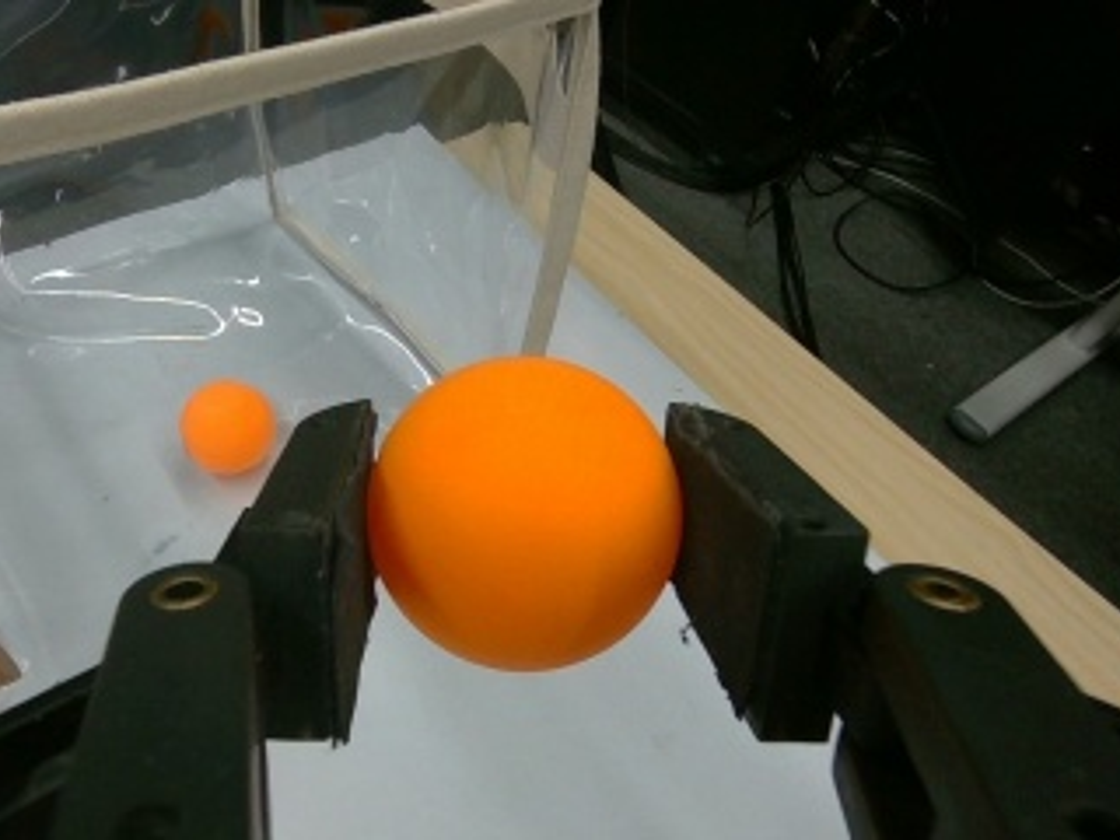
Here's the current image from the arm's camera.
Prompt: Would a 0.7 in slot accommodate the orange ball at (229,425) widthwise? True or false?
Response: false

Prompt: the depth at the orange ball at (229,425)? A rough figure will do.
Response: The range from the camera to the orange ball at (229,425) is 32 cm.

